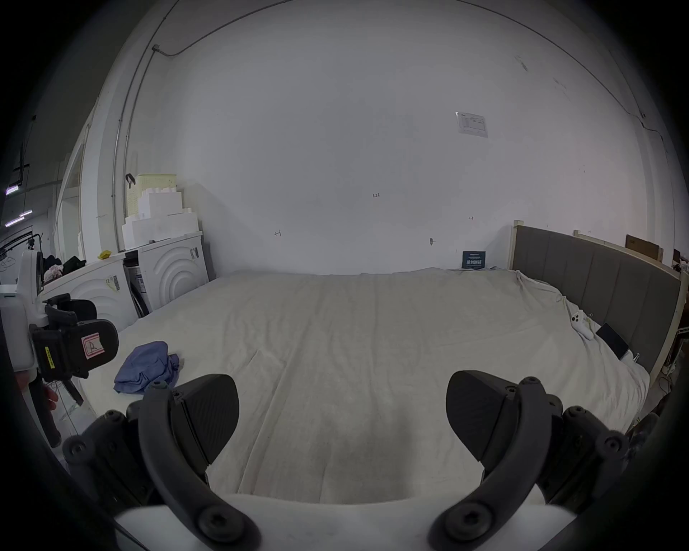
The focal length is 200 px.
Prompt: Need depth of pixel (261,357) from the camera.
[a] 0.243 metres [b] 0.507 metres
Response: [b]

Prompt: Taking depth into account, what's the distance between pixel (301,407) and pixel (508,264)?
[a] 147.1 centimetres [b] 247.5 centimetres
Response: [a]

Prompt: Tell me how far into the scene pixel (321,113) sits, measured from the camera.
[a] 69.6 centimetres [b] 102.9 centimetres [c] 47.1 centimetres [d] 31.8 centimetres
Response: [b]

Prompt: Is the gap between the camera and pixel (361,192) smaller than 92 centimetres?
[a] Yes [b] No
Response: [b]

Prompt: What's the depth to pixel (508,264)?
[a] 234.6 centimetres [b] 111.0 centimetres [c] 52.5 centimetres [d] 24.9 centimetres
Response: [b]

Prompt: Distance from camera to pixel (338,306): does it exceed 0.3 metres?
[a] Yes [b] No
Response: [a]

